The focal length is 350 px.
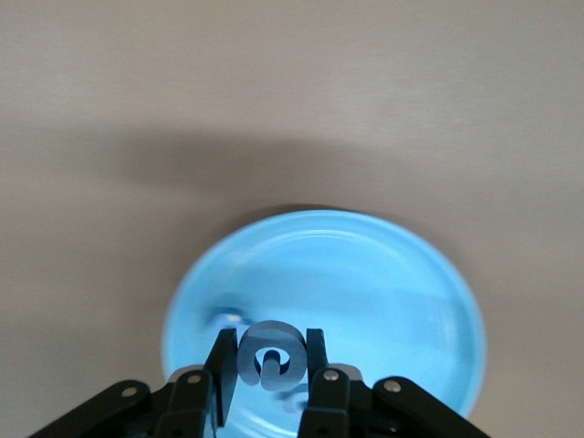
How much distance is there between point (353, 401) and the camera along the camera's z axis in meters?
0.109

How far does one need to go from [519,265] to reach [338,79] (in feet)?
0.537

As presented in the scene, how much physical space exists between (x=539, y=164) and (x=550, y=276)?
0.074 metres

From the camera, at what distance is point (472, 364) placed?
8.54 inches

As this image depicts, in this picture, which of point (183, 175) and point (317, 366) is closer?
point (317, 366)

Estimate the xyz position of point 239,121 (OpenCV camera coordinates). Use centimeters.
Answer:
(-3.3, -6.0, 21.3)

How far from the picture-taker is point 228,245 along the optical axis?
0.207m

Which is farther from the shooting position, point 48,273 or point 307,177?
point 48,273

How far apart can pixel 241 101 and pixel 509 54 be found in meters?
0.155

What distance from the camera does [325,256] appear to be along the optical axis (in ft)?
0.741

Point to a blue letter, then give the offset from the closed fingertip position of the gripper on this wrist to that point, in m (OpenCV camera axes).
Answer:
(268,357), offset (0.000, -0.003, -0.017)

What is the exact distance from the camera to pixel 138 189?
225mm

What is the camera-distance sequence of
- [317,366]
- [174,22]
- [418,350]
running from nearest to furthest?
[317,366] < [174,22] < [418,350]

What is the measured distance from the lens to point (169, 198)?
22.5cm

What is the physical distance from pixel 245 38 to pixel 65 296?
0.686 ft

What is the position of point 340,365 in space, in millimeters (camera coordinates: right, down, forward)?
(18, 55, 133)

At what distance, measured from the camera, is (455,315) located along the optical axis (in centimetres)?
21.8

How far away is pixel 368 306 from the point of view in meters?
0.233
